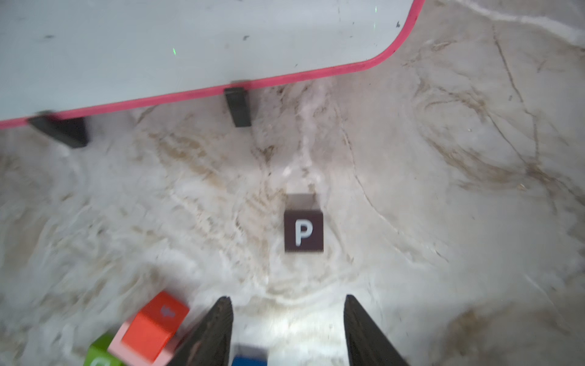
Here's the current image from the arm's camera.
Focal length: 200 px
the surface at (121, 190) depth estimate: 0.172 metres.
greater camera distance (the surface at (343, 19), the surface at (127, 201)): The surface at (127, 201).
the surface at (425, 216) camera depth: 0.164 metres.
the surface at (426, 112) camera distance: 0.158 metres.
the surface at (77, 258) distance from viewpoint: 0.178 metres.
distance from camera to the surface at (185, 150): 0.167 metres.
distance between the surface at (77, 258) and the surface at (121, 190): 0.071 metres.
